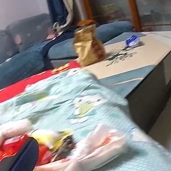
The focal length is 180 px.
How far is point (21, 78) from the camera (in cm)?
204.5
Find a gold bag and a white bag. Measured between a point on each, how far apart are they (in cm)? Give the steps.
Gold bag: at (88, 47), depth ≈ 113.6 cm
White bag: at (79, 161), depth ≈ 24.9 cm
Offset across the image ≈ 39.7 cm
Depth offset = 113.6 − 24.9 = 88.7 cm
Distance = √(offset across the image² + depth offset²) = √(39.7² + 88.7²) = 97.2 cm
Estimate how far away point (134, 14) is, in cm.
236.4
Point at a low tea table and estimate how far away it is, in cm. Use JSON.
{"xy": [146, 53], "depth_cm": 113.2}
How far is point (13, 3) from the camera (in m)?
2.79
